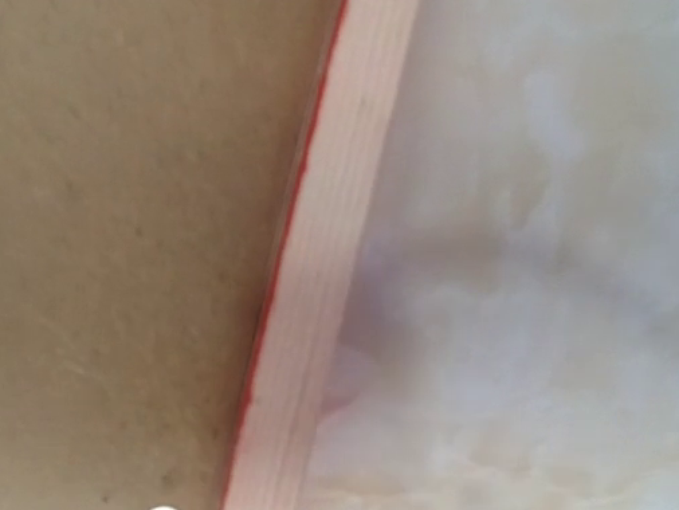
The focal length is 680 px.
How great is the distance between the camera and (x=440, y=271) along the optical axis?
0.554ft

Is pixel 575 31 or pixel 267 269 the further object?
pixel 575 31

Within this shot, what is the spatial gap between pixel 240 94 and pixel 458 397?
0.300 ft

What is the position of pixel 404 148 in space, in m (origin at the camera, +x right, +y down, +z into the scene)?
(0.016, -0.026, 0.166)

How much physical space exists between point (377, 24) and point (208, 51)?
41 mm

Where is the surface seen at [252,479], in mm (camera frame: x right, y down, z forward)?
(-20, 52, 154)

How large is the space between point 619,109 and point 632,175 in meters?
0.019

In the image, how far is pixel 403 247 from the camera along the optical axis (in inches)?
6.56

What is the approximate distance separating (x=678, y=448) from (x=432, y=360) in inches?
3.35

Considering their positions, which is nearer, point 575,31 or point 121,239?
point 121,239

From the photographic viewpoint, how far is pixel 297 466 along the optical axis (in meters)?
0.158

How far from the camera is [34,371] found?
0.140m

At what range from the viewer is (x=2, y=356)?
13.8cm

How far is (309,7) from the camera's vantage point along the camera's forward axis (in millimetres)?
153

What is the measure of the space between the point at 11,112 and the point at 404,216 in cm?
9.4

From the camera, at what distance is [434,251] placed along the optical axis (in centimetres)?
16.8

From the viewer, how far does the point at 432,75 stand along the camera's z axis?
6.59 inches

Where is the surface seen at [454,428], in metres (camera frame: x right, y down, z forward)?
(0.029, 0.044, 0.171)

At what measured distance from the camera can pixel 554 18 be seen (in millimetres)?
174

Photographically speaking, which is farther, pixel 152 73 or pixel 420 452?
pixel 420 452

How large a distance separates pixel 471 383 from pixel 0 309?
4.47 inches
